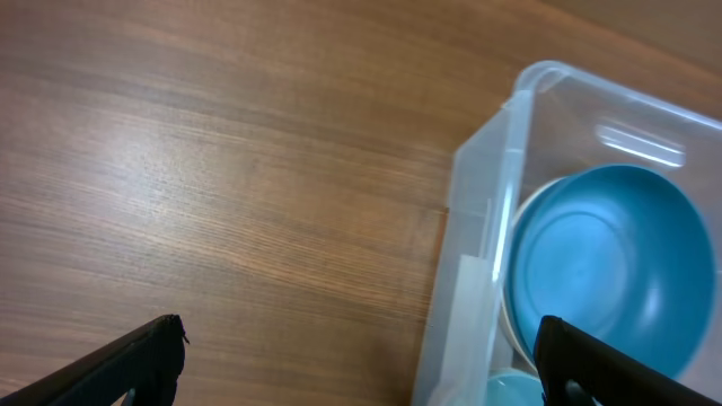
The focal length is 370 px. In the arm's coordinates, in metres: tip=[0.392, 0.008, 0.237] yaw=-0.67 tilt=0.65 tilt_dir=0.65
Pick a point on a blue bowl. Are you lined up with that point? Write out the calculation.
Blue bowl: pixel (613, 264)
Where the gripper would land if it went straight down: (309, 285)
Error right in the picture ≈ 0.297 m
Error up in the picture ≈ 0.020 m
Picture right, in the arm's axes = (cos(yaw), sin(yaw)) = (cos(-0.67), sin(-0.67)) = (0.784, -0.621)
Picture up, in the arm's axes = (-sin(yaw), cos(yaw)) = (0.621, 0.784)
Move = error right · picture right + error up · picture up = 0.297 · (0.784, -0.621) + 0.020 · (0.621, 0.784) = (0.245, -0.169) m
Target = tip + move = (0.392, 0.008) + (0.245, -0.169) = (0.637, -0.161) m
Length of the move = √(0.245² + (-0.169)²) = 0.298 m
Lined up (within 0.02 m)? 0.298 ≥ 0.02, so no
